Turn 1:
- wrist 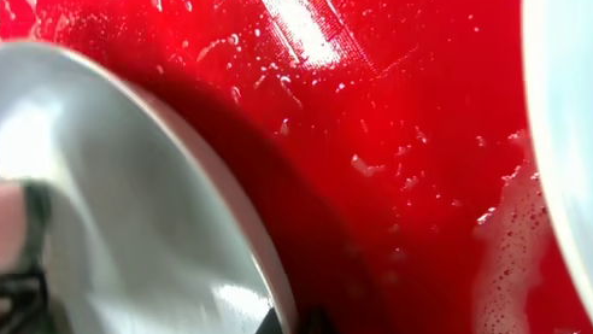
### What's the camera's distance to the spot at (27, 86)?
About 0.132 metres.

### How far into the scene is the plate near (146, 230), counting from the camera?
About 0.115 metres.

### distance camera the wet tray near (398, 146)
About 0.081 metres.

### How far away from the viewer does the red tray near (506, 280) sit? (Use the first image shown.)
About 0.073 metres.

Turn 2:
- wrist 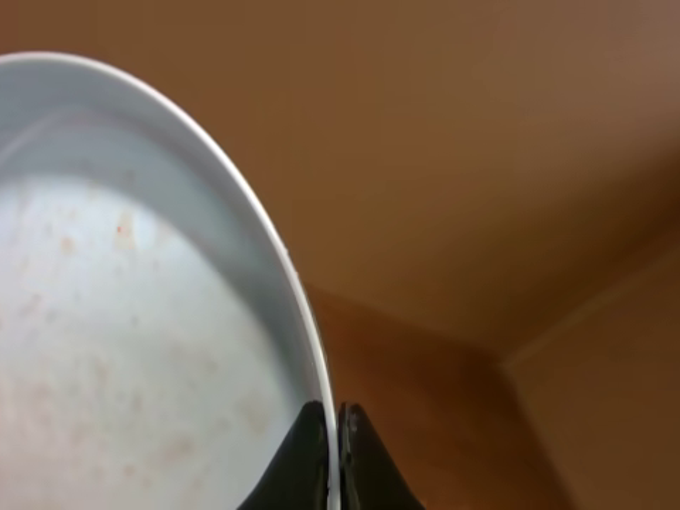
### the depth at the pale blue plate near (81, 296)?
About 0.135 metres.

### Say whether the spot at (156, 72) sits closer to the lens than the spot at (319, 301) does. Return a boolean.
True

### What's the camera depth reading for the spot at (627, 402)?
About 0.743 metres.

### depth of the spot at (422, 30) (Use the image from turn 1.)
About 0.075 metres.

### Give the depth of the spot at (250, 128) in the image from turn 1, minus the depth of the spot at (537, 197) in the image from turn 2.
-0.529 metres.

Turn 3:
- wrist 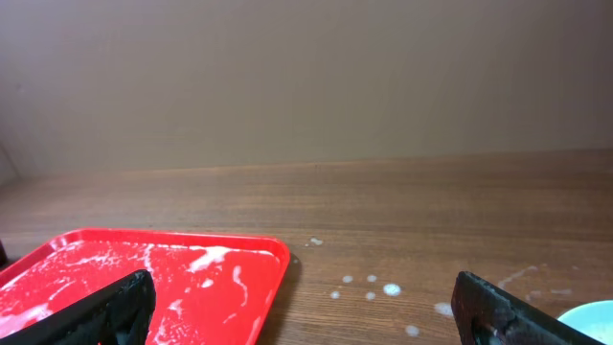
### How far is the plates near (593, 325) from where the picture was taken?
About 0.235 metres.

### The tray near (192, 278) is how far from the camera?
About 0.377 metres.

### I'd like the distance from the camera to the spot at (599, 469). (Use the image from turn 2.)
About 0.751 metres.

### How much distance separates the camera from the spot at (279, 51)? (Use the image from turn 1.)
About 0.092 metres.

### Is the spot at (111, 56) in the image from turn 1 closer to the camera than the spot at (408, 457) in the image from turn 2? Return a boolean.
True

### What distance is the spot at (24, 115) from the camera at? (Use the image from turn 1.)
About 0.136 metres.

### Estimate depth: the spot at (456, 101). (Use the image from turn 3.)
About 0.541 metres.

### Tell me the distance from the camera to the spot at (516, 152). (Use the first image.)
About 0.070 metres.

